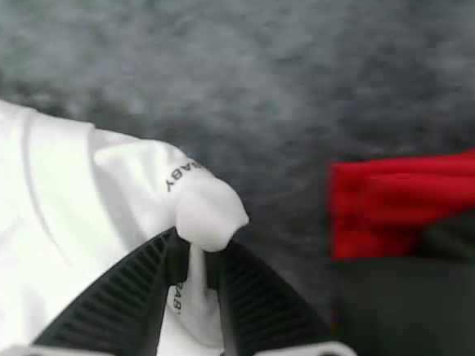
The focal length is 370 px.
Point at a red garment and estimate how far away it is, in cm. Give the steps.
Position in the image: (393, 198)
Opposite edges: (399, 159), (408, 250)
Apparent size = √((408 - 399)² + (250 - 159)²) = 91 px
Actual size ≈ 2.8 cm
Distance = focal length · actual size / apparent size = 370 · 2.8 / 91 = 11.4 cm
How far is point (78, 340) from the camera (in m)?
0.079
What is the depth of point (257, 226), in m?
0.139
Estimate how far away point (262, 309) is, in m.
0.093
